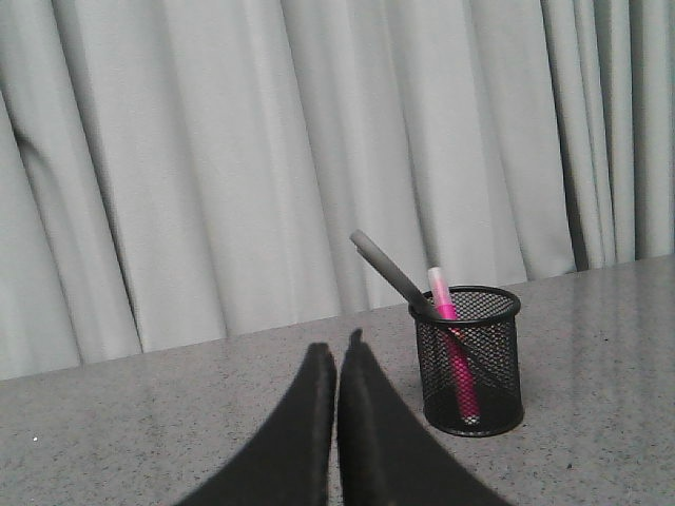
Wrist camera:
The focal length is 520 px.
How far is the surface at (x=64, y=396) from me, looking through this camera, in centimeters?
56.6 cm
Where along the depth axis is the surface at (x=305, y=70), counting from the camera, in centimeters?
67.8 cm
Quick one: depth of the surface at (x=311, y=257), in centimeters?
67.5 cm
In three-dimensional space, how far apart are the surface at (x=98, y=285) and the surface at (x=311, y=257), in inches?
10.1 in
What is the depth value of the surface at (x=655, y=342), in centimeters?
52.8 cm
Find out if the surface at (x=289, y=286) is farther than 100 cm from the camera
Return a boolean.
false
